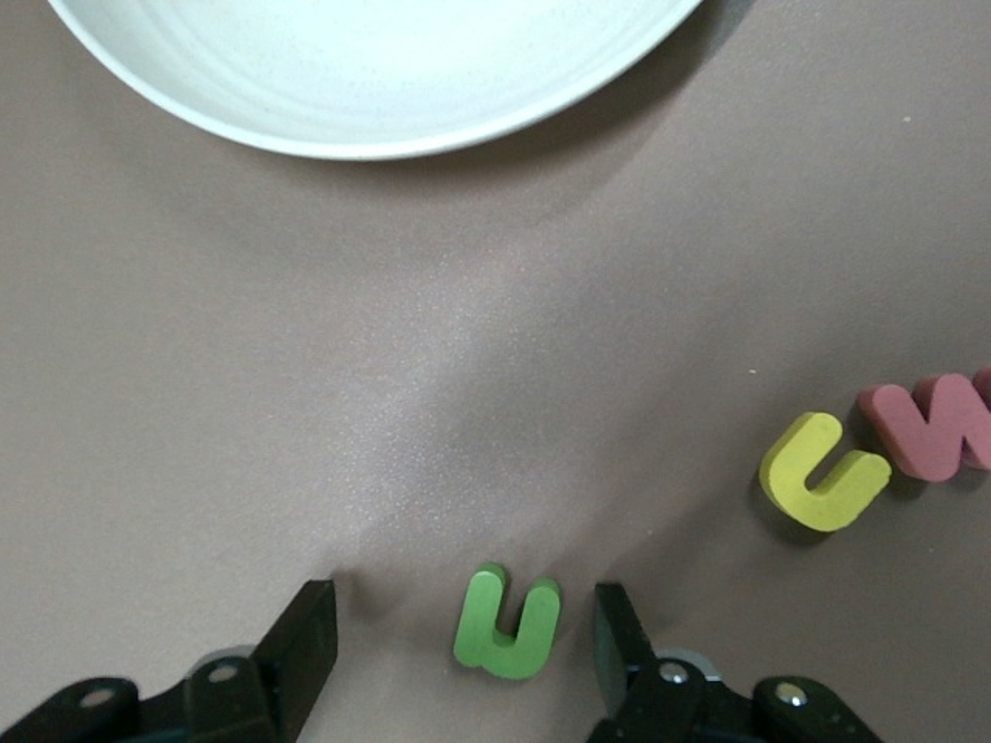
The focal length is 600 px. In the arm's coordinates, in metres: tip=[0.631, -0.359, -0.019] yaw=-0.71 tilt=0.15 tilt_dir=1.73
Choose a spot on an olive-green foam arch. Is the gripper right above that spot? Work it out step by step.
Olive-green foam arch: at (517, 657)
Going straight down, the gripper lands at: (462, 605)
Error right in the picture ~ 0.017 m
Error up in the picture ~ -0.006 m
Picture right, in the arm's axes = (cos(yaw), sin(yaw)) = (cos(-0.71), sin(-0.71)) = (0.758, -0.652)
Picture up, in the arm's axes = (-sin(yaw), cos(yaw)) = (0.652, 0.758)
Move = error right * picture right + error up * picture up = 0.017 * (0.758, -0.652) + (-0.006) * (0.652, 0.758) = (0.009, -0.016) m
Goal = tip + move = (0.631, -0.359) + (0.009, -0.016) = (0.640, -0.375) m
Length of the move = sqrt(0.009**2 + (-0.016)**2) = 0.018 m
Lined up (within 0.02 m)? 0.018 < 0.02, so yes
